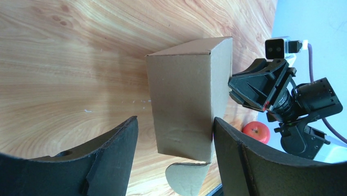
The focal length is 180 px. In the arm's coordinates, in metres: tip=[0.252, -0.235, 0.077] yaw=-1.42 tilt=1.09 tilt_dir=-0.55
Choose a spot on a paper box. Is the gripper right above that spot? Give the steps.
Paper box: at (184, 98)
Where the gripper would land: (175, 120)
Gap right in the image ≈ -0.010 m (as if seen from straight overhead; perspective puts the point's pixel right of the landing spot)
Gap up in the image ≈ 0.022 m
Image right, in the arm's axes = (cos(yaw), sin(yaw)) = (cos(-1.42), sin(-1.42)) = (0.150, -0.989)
Image up, in the arm's axes = (-sin(yaw), cos(yaw)) = (0.989, 0.150)
Move = gap right * image right + gap up * image up = -0.010 * (0.150, -0.989) + 0.022 * (0.989, 0.150) = (0.020, 0.013) m
Target = tip + move = (0.252, -0.235) + (0.020, 0.013) = (0.272, -0.222) m
Distance to move = sqrt(0.020^2 + 0.013^2) = 0.024 m
Lined up (within 0.02 m)? 0.024 >= 0.02, so no
